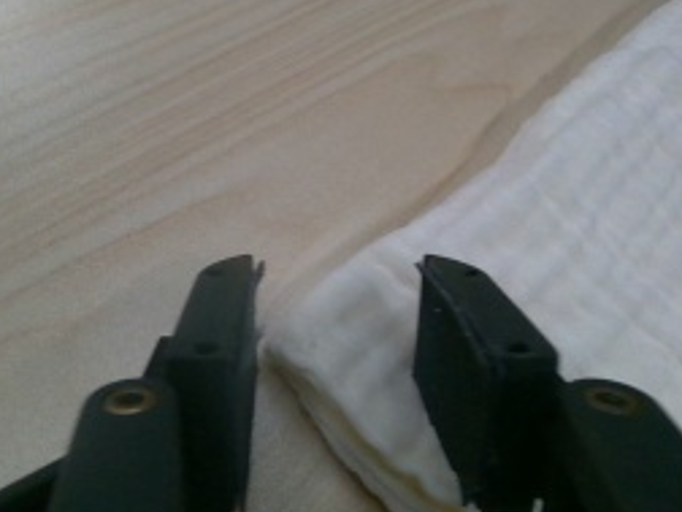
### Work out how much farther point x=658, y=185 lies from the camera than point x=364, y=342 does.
2.0 inches

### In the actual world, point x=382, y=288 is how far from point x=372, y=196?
1.6 inches

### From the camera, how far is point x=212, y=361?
2.7 inches

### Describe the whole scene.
A white, folded cloth with a slightly crinkled texture lies on a pale wood-grain surface. Two dark gripper fingers reach in from the bottom of the view, on either side of the cloth's near corner.

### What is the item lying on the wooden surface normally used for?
A cloth like this is normally used for wiping or drying things.

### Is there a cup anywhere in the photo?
No, there is no cup in the photo.

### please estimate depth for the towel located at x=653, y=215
5.4 inches

